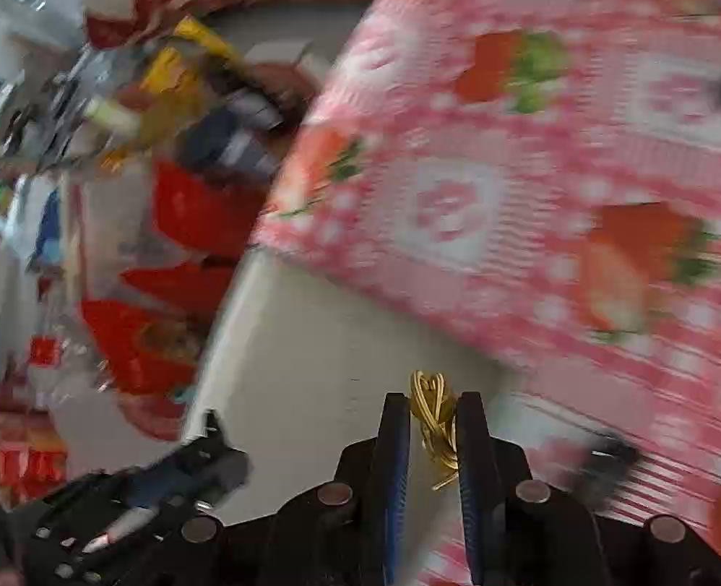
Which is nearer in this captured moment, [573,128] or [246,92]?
[573,128]

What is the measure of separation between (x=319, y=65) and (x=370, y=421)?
3.741ft

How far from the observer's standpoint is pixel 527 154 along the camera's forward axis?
0.254 metres

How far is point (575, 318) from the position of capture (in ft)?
0.715

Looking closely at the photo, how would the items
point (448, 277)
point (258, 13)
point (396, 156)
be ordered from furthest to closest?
point (258, 13) > point (396, 156) > point (448, 277)

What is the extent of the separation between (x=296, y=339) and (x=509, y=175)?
182 millimetres

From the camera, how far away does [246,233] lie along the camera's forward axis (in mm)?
564

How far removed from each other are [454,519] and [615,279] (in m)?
0.163

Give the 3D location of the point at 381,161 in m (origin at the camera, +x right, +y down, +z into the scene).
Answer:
(0.014, -0.097, 0.317)

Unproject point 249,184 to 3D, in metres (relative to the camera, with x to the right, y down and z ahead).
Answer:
(-0.169, -0.160, 0.639)

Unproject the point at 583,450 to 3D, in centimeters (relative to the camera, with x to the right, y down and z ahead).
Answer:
(11.3, 8.3, 19.9)

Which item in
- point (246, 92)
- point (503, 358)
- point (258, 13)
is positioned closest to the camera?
point (503, 358)

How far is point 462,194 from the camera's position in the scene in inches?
10.78

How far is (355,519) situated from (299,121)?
27.77 inches

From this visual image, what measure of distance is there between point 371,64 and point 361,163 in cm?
9.3

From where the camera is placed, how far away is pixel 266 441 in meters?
0.310

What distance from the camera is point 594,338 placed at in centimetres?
21.0

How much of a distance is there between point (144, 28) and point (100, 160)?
5.700 feet

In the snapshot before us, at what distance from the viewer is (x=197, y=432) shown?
1.076 ft

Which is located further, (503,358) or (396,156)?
(396,156)

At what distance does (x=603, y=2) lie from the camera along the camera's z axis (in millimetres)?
244

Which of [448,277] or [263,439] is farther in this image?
[263,439]

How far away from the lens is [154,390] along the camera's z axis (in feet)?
1.672
